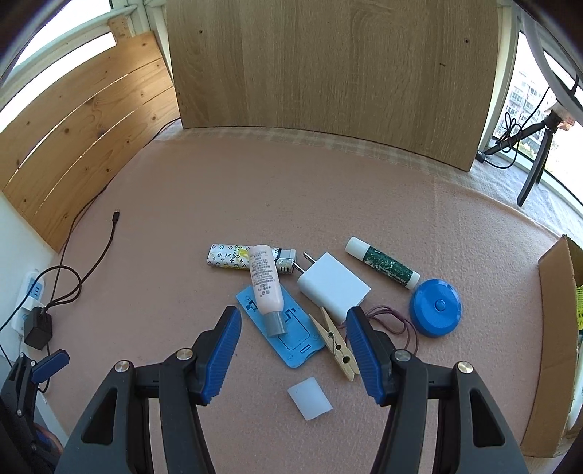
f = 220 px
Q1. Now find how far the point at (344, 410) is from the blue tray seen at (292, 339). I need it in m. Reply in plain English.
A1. The point at (344, 410) lies at a distance from the blue tray seen at (292, 339) of about 0.070 m.

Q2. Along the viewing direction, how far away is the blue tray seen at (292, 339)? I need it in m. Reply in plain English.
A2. From the viewpoint of this photo, the blue tray seen at (292, 339) is 0.163 m away.

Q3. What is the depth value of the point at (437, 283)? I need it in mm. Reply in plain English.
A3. The distance between the lens and the point at (437, 283) is 164 mm.

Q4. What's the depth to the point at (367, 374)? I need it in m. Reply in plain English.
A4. The point at (367, 374) is at a depth of 0.077 m.

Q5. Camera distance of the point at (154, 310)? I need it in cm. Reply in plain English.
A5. The point at (154, 310) sits 18.7 cm from the camera.

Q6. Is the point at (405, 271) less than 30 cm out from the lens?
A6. Yes.

